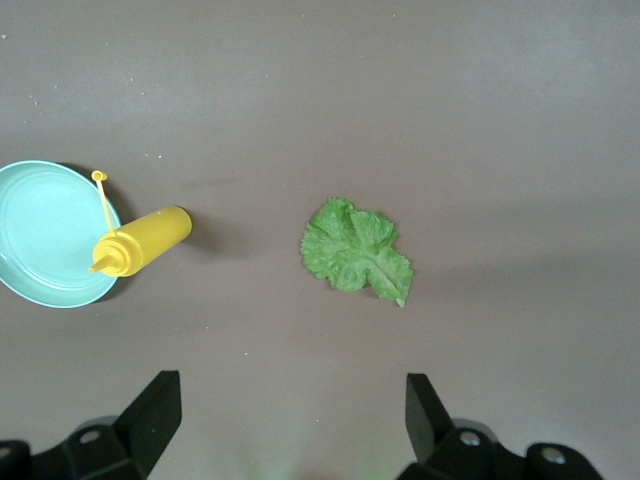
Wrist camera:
object width the lettuce - 0.152 m
camera range to the lettuce - 0.497 m
